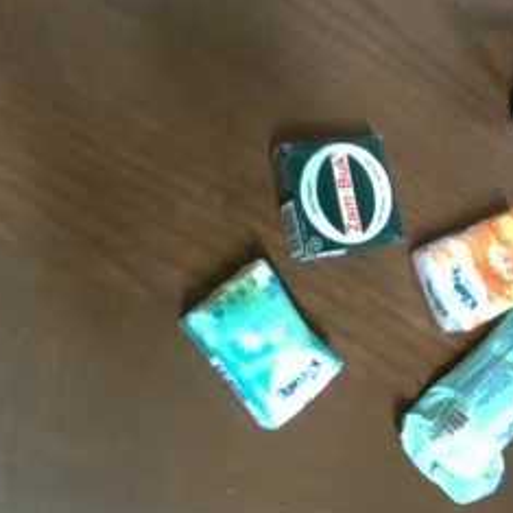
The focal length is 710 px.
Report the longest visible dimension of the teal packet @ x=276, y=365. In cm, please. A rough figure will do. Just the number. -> 7
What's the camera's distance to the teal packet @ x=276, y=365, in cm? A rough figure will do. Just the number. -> 36
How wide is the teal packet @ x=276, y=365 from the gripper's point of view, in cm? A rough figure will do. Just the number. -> 5
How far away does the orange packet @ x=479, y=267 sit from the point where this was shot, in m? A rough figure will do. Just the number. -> 0.41
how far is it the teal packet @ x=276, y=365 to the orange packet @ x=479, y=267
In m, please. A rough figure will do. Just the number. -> 0.14
